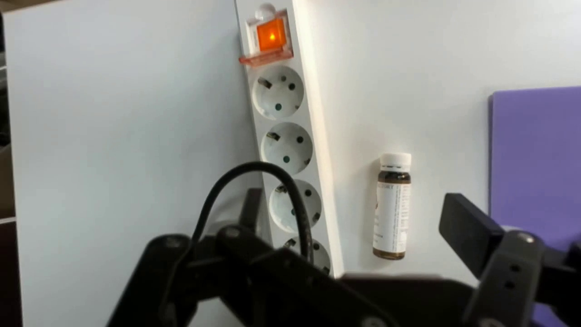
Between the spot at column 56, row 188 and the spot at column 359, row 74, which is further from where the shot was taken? the spot at column 56, row 188
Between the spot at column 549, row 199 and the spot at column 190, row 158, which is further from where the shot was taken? the spot at column 190, row 158
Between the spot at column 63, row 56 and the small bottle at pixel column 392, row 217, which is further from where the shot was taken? the spot at column 63, row 56
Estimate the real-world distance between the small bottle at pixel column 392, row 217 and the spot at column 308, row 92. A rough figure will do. 11cm
